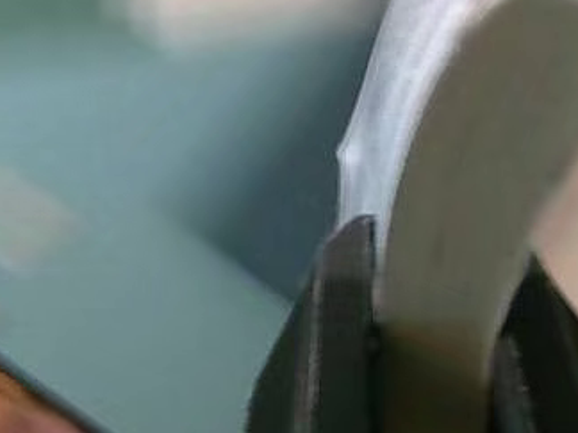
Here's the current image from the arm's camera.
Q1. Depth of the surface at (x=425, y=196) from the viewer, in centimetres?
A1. approximately 7 cm

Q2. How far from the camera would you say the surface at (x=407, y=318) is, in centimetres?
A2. approximately 7 cm

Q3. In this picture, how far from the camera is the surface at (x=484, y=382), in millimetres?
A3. approximately 74 mm

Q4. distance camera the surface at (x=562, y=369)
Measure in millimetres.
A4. approximately 68 mm

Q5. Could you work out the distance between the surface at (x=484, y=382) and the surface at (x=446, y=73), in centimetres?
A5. approximately 3 cm

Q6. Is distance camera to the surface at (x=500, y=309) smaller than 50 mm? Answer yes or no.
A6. no

